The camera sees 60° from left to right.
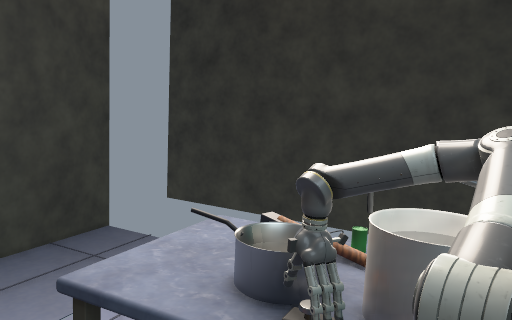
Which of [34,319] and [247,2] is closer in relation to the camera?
[34,319]

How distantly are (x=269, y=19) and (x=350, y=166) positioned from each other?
14.065 feet

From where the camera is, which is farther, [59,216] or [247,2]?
[247,2]

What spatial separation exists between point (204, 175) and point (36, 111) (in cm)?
230.7

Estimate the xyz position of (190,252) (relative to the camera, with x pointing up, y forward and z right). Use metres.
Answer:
(-0.326, 1.567, -0.231)

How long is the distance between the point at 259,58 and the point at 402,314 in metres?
4.34

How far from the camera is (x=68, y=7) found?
3856 millimetres

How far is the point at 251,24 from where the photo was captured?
5069mm

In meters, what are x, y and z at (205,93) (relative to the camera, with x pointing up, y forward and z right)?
(0.815, 5.454, -0.619)

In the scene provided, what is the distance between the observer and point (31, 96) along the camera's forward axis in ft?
11.93

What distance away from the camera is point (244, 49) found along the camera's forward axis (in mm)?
5143

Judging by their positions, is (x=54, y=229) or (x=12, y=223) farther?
(x=54, y=229)

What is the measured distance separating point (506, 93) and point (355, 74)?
1385 millimetres

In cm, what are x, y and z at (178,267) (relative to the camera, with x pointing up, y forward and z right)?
(-34.5, 142.7, -24.9)

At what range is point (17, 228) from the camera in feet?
11.98

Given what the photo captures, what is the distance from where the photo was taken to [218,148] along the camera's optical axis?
214.45 inches

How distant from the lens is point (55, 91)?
3830mm

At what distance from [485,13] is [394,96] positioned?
1.05 m

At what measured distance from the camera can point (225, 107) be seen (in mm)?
5341

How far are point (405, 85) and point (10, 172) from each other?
3613 millimetres

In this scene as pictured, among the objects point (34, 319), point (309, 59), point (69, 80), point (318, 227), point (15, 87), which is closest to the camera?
point (318, 227)

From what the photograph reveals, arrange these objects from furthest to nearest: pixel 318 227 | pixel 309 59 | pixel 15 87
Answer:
pixel 309 59, pixel 15 87, pixel 318 227

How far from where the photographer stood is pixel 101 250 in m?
3.83
